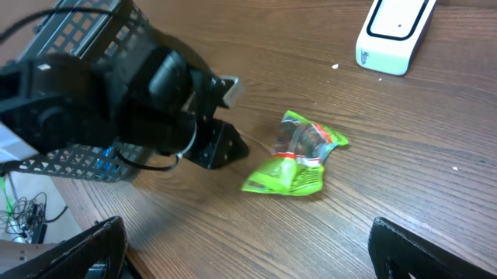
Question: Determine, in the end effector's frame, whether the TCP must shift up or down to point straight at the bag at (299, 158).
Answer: down

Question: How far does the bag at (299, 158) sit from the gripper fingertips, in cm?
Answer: 33.5 centimeters

